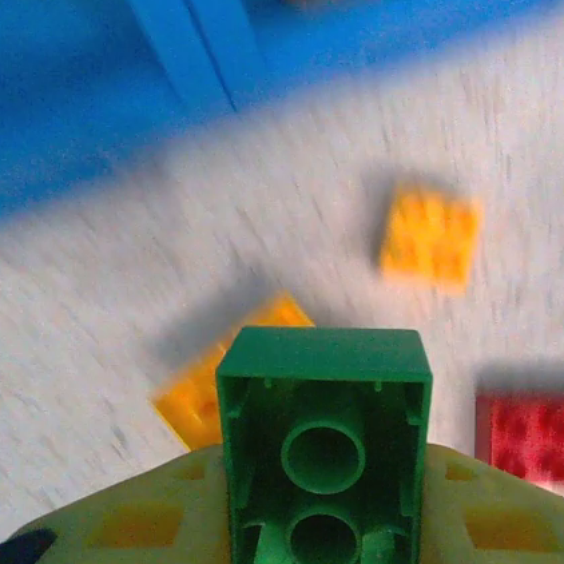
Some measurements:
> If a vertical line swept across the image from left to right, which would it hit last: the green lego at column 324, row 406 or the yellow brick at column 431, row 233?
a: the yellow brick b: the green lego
a
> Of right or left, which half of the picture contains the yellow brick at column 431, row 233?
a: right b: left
a
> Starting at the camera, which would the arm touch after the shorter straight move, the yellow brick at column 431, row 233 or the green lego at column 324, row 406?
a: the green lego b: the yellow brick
a
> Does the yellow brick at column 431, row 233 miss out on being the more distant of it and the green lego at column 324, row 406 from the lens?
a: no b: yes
a
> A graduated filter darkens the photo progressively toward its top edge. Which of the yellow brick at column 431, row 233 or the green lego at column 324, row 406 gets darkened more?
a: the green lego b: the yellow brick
b
